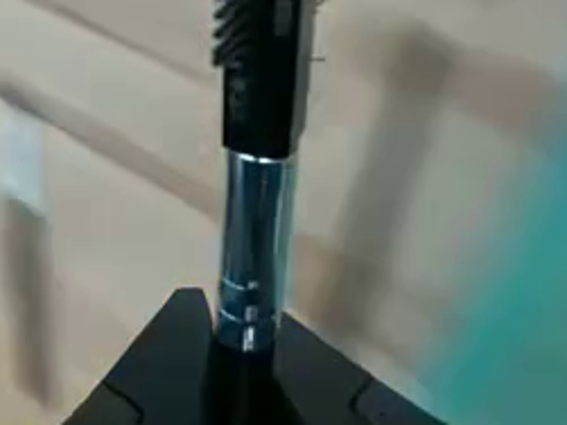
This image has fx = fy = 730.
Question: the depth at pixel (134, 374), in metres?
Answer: 0.076

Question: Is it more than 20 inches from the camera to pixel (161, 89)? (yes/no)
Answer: no

